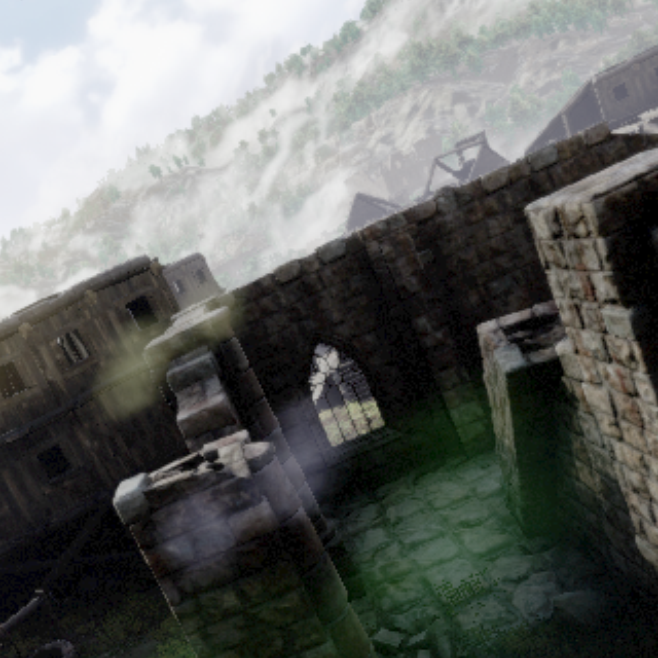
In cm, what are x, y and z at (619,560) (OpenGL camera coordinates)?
(408, -338, -1003)

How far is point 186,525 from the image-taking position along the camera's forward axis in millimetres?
6111

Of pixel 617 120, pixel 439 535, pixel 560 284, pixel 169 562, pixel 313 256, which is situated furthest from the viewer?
pixel 617 120

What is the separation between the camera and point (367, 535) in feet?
48.0

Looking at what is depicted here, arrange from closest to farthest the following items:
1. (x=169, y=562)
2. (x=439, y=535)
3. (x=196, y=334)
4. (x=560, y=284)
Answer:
(x=169, y=562)
(x=560, y=284)
(x=196, y=334)
(x=439, y=535)

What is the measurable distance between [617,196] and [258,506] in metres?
4.17

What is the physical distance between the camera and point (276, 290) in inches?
642

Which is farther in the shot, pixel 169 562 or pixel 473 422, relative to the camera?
pixel 473 422

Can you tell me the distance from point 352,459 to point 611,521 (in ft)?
26.4

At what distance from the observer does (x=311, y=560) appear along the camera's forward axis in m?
6.73

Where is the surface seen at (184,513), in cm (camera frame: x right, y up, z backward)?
(-141, -180, -610)

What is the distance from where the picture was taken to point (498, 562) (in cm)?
1199

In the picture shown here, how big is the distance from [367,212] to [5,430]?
6035 centimetres

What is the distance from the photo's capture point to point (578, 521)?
35.9 ft

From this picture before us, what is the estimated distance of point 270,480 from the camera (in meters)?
6.59

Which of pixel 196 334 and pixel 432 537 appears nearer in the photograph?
pixel 196 334

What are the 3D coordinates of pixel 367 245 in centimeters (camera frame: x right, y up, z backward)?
(78, 187, -1627)

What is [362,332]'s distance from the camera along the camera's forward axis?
1673cm

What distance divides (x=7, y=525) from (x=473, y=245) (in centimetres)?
1449

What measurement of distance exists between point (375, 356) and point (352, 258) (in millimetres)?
2483

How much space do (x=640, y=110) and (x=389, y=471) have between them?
40.5 metres

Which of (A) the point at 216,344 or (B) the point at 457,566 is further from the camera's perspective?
(B) the point at 457,566

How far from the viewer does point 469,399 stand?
1647 centimetres
